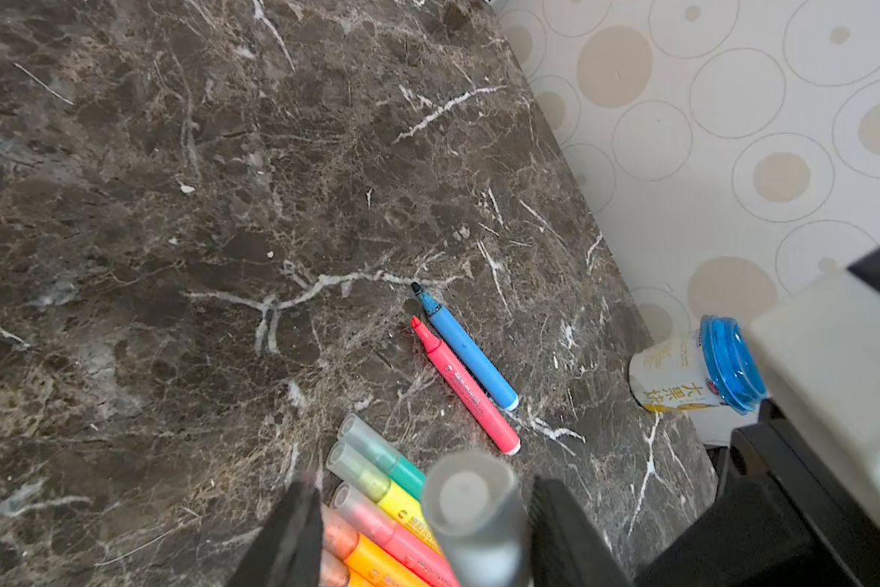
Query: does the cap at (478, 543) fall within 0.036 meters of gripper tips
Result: Yes
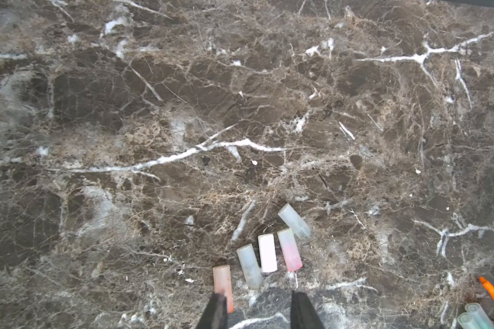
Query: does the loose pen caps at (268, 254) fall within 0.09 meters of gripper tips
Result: No
